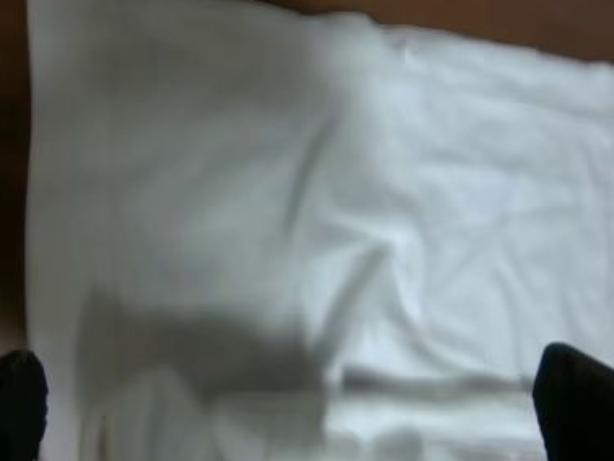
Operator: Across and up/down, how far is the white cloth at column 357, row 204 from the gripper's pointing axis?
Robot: 3.4 cm to the right, then 3.2 cm down.
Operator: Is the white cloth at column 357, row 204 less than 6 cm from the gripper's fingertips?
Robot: No.
